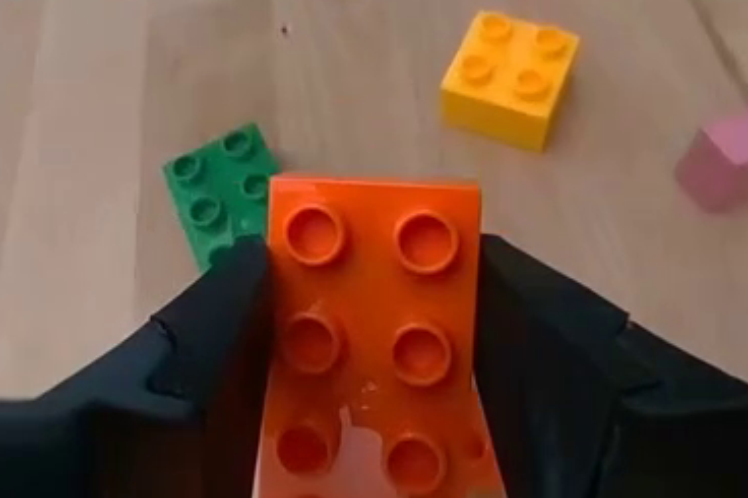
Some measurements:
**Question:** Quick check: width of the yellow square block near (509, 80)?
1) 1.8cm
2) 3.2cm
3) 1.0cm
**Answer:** 2) 3.2cm

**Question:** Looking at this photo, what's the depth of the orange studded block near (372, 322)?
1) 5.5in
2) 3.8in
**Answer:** 2) 3.8in

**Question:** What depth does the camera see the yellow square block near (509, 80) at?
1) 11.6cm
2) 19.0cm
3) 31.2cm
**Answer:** 2) 19.0cm

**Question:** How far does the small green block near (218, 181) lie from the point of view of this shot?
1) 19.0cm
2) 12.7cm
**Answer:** 1) 19.0cm

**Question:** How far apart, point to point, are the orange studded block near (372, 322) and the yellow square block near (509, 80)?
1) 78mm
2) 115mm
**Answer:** 2) 115mm

